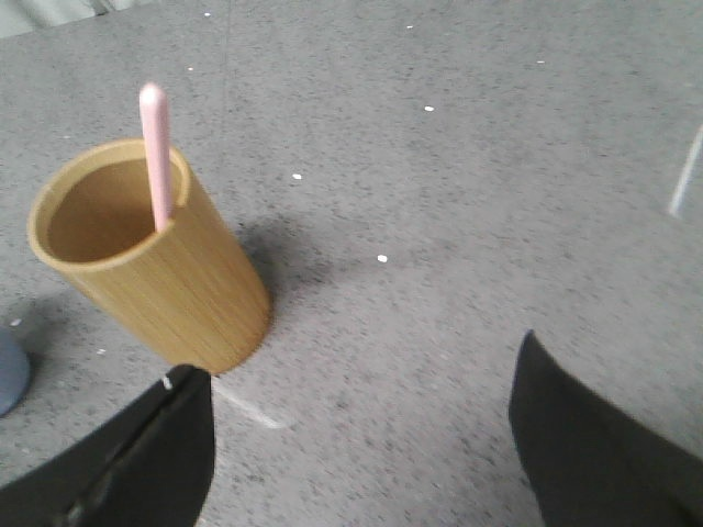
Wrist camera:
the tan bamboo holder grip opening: 0.076 meters
